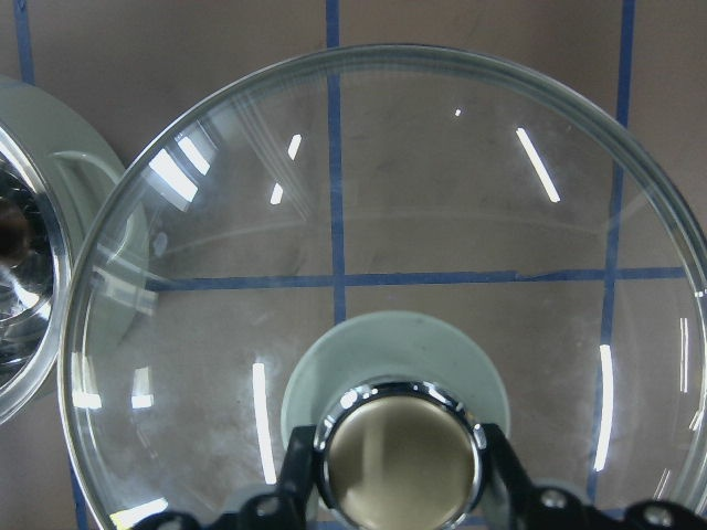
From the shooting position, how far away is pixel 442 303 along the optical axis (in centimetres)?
44.0

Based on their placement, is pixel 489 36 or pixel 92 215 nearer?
pixel 92 215

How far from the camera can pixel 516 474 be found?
0.402 ft

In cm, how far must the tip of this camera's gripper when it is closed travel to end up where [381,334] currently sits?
3.7

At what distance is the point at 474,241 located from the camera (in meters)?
0.432

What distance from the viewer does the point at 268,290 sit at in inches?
15.80

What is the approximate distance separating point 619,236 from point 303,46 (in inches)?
11.42

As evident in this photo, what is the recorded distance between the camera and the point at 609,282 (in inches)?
16.62

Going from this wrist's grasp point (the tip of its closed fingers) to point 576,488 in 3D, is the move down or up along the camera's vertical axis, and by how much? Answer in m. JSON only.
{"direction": "down", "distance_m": 0.118}

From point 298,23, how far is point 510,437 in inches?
14.31

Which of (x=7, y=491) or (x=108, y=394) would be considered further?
(x=7, y=491)

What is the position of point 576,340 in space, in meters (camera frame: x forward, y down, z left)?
(0.412, 0.064, -0.174)

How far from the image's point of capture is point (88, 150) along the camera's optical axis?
336 mm

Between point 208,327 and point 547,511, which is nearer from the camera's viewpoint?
point 547,511

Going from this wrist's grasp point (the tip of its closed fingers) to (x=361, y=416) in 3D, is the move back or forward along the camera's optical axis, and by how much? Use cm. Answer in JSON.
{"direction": "back", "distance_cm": 2.3}

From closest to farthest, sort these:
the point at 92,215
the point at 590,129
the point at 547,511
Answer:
the point at 547,511
the point at 590,129
the point at 92,215

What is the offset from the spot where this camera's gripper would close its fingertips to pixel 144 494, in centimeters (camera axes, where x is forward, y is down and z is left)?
(5.3, 3.7, 10.1)

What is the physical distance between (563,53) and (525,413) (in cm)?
28.8

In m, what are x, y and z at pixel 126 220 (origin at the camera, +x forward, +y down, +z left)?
(0.202, -0.016, 0.093)

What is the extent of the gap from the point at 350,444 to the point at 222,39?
1.185ft

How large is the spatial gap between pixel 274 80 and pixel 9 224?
30.6 centimetres

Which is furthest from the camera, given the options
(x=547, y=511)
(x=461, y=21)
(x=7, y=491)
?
(x=7, y=491)

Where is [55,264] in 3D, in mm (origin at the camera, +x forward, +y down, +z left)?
(298, 2, 178)

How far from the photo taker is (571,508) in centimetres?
10.6

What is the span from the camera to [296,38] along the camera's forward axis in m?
0.401

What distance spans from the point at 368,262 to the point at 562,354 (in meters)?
0.175

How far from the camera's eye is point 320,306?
406 millimetres
